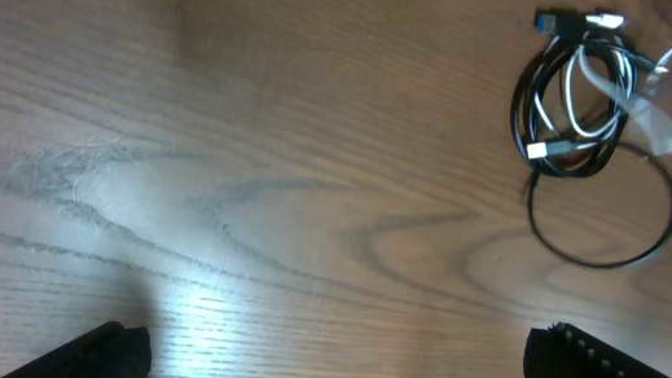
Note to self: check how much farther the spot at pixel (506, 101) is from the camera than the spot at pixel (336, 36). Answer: 55 mm
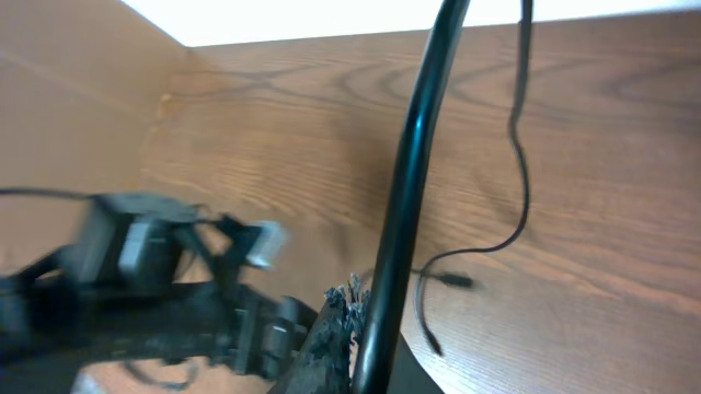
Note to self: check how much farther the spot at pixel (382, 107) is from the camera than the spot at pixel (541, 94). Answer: 114 mm
